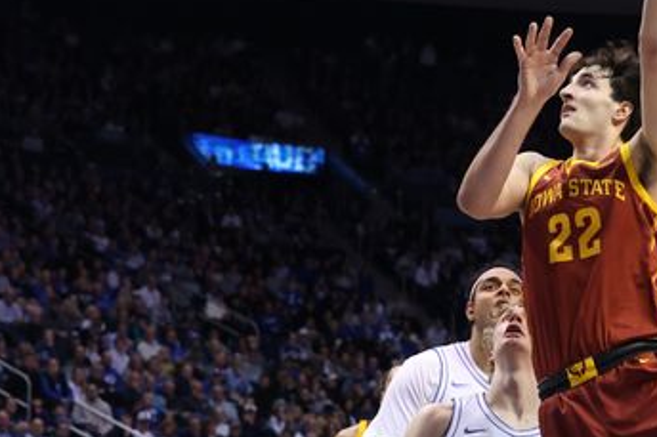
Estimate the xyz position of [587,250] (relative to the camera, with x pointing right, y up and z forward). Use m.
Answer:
(0.76, -0.09, 5.73)

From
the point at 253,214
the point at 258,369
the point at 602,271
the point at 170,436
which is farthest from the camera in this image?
the point at 253,214

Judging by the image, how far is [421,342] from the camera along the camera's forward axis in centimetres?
2783

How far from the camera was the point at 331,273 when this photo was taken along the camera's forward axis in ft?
94.8

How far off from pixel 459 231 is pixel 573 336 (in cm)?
2623

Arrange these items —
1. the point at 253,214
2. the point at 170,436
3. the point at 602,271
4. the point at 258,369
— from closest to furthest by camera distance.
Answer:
the point at 602,271 < the point at 170,436 < the point at 258,369 < the point at 253,214

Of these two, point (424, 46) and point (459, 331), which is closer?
point (459, 331)

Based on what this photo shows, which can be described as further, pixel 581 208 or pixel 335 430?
pixel 335 430

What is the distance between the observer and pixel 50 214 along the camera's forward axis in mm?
26015

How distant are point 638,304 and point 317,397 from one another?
61.2 ft

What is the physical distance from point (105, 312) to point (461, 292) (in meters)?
7.11

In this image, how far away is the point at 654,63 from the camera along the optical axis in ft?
18.0

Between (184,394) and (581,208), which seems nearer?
(581,208)

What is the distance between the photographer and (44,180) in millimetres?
27058

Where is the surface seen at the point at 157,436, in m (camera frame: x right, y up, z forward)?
(-1.85, -2.36, 21.48)

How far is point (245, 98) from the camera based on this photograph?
32.0 metres

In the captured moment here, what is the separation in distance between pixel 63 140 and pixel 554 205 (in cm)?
2371

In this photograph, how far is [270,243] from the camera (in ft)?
96.2

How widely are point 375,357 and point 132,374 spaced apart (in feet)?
17.8

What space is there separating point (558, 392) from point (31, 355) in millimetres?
15910

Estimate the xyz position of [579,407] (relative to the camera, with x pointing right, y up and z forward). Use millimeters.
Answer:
(719, -542, 5616)

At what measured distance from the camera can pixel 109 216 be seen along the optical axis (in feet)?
89.3

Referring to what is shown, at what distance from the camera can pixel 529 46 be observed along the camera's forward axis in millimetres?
5710
